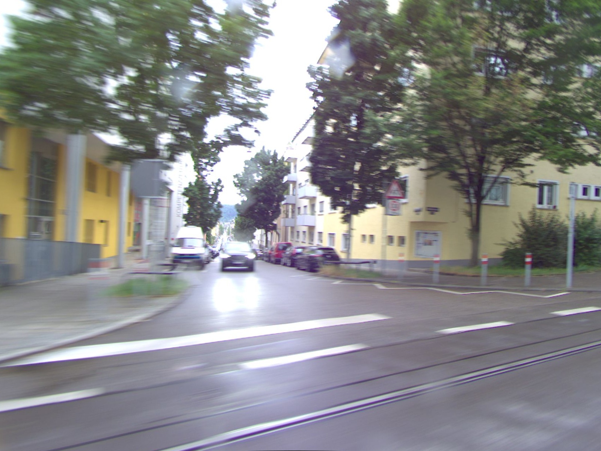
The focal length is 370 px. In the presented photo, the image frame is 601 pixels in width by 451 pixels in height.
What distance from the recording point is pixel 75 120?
930 centimetres

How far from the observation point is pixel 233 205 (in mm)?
47264

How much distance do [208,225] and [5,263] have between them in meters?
26.6

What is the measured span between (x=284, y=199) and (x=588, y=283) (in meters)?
40.0

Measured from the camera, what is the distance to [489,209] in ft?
58.4

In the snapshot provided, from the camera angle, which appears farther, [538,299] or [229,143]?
[229,143]

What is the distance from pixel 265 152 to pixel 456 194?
32.3 meters

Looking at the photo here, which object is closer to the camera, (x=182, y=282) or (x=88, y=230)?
(x=182, y=282)

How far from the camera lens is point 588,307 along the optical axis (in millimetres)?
7302

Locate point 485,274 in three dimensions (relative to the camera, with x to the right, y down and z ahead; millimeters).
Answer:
(6574, 1696, 13230)

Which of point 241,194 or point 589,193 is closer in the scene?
point 589,193

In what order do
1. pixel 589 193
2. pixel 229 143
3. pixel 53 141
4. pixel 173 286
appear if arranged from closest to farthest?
1. pixel 173 286
2. pixel 229 143
3. pixel 53 141
4. pixel 589 193

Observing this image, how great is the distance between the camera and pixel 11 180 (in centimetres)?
1383

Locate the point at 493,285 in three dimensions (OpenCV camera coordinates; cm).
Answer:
(572, 171, 1101)

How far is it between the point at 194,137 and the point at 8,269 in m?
6.51

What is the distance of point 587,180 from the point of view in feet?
62.2

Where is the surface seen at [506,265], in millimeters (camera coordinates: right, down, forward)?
(7970, 1473, 14398)

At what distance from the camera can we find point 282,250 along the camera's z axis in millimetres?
31102

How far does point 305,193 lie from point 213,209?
9.38 meters

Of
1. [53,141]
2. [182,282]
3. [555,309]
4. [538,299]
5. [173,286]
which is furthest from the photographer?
[53,141]

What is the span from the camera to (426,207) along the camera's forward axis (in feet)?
56.1

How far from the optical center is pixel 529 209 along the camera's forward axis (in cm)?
1480

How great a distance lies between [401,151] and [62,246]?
12.2m
